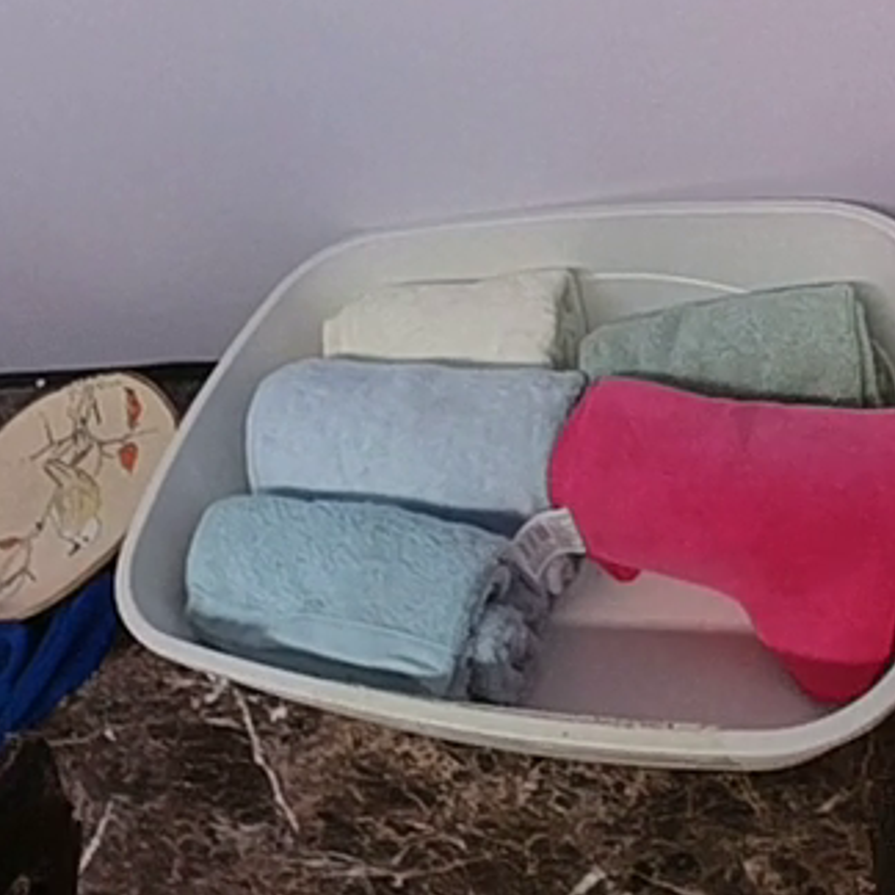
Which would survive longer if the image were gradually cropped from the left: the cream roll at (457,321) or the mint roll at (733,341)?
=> the mint roll
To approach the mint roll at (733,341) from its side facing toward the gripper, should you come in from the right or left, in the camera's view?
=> left
